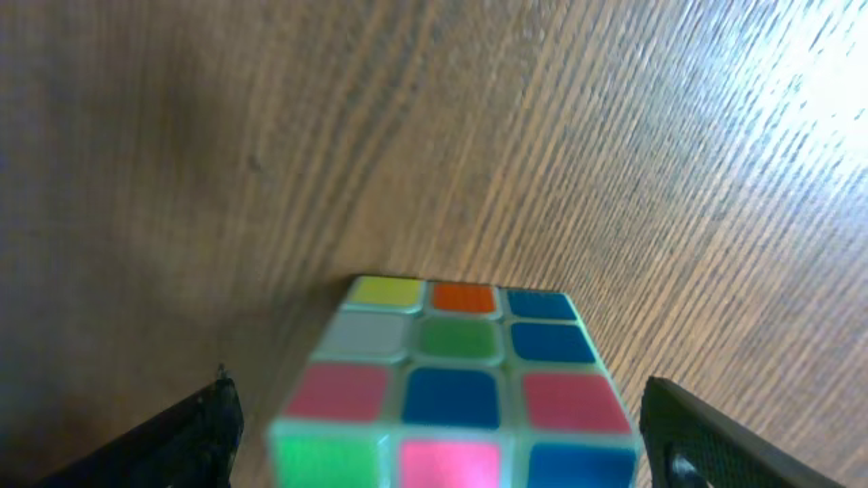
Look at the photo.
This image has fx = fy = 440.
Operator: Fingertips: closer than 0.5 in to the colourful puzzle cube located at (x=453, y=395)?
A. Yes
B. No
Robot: B
